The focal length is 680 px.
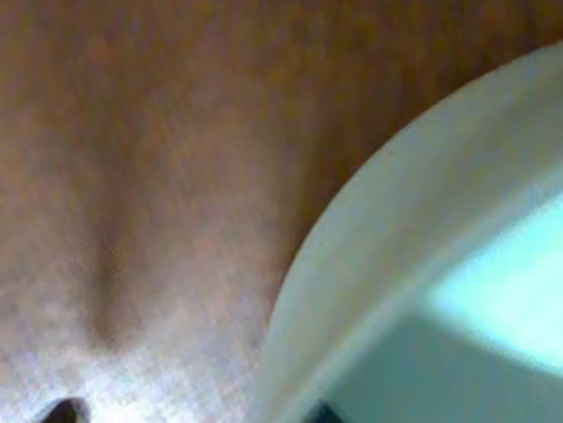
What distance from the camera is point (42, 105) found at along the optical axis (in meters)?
0.085

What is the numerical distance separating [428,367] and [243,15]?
0.056 m

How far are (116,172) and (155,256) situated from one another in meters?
0.014

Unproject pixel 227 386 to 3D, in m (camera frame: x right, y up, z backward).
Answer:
(-0.009, -0.027, -0.106)

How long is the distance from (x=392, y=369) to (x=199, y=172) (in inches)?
1.57

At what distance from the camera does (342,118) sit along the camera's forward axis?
0.090 metres

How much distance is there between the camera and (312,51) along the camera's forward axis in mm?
86

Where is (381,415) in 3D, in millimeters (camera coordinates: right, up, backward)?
(14, -30, -104)

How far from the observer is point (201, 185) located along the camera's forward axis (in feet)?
0.302

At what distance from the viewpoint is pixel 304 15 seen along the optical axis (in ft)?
0.276

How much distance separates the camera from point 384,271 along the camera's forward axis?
0.087 meters

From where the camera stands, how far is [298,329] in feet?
0.307

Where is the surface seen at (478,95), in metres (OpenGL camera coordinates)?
(0.024, 0.015, -0.089)

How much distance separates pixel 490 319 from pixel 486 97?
1.24 inches

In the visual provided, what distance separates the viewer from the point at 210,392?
107 millimetres

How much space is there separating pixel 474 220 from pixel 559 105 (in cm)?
1.7

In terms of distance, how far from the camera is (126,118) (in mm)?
87

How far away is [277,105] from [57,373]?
0.175 feet
